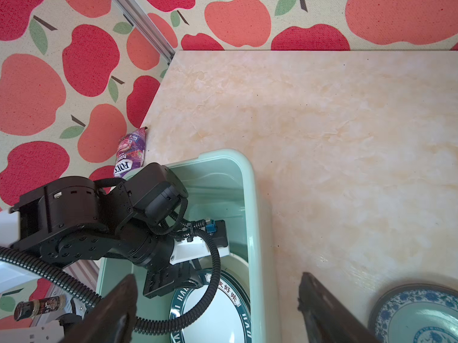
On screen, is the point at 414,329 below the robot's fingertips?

yes

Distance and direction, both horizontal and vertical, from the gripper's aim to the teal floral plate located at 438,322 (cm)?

right: 29 cm and down: 20 cm

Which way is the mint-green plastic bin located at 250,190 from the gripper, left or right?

right

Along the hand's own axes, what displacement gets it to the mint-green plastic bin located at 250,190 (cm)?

right: 4 cm, down: 4 cm and forward: 14 cm

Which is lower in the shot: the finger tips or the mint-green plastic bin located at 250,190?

the finger tips

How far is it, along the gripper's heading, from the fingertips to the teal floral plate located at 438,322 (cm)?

about 9 cm

